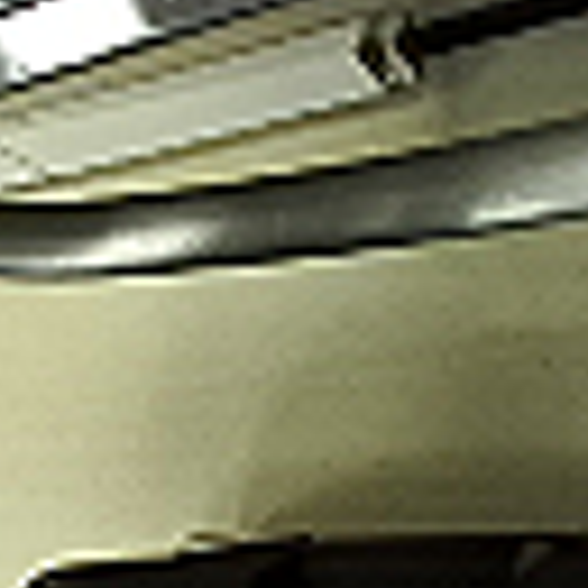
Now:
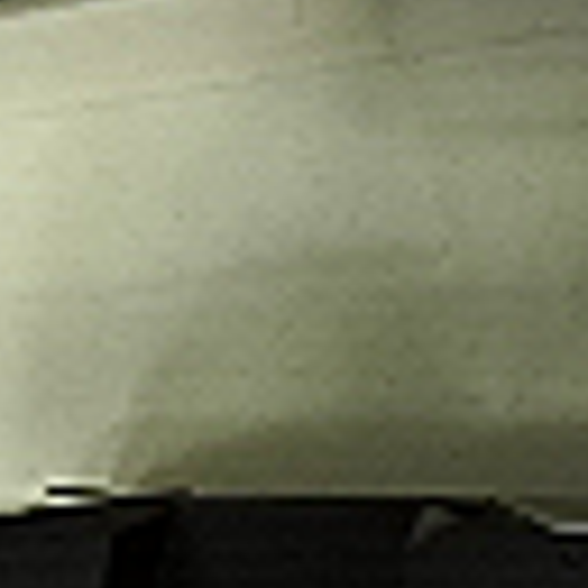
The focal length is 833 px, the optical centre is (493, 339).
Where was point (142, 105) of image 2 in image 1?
hidden
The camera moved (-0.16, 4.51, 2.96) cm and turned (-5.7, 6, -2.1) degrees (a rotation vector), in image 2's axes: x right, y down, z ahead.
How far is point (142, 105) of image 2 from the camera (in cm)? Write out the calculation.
In image 1: hidden, so can't triangulate
Depth ≈ 94.6 cm
